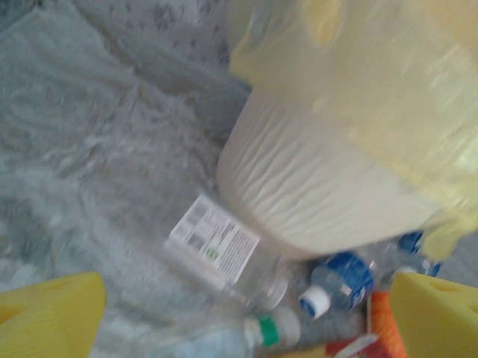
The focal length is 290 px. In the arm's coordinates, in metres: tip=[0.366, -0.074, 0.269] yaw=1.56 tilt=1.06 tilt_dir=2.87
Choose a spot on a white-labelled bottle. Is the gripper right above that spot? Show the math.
White-labelled bottle: at (217, 245)
Spot straight below the gripper: (142, 337)
Gap right in the image ≈ 0.055 m
Gap up in the image ≈ 0.086 m
Image right, in the arm's axes = (cos(yaw), sin(yaw)) = (cos(1.56), sin(1.56)) = (0.011, 1.000)
Image up, in the arm's axes = (-sin(yaw), cos(yaw)) = (-1.000, 0.011)
Move = gap right × image right + gap up × image up = 0.055 × (0.011, 1.000) + 0.086 × (-1.000, 0.011) = (-0.085, 0.056) m
Target = tip + move = (0.366, -0.074) + (-0.085, 0.056) = (0.281, -0.018) m
Distance to move = √((-0.085)² + 0.056²) = 0.102 m
Lined up (within 0.02 m)? 0.102 ≥ 0.02, so no
